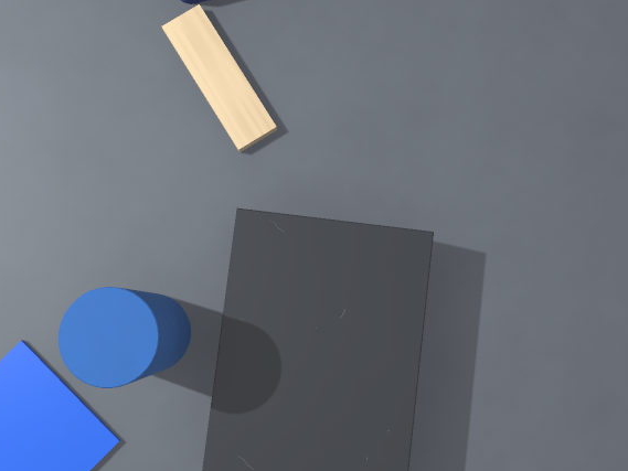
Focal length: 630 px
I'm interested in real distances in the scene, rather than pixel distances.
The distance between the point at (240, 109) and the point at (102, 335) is 16.1 centimeters.
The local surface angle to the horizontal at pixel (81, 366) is 0°.
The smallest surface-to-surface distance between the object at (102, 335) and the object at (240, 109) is 9.6 centimeters.
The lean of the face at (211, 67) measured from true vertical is 90°.
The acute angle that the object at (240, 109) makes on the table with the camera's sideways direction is 58°.
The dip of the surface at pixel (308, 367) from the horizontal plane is 0°.
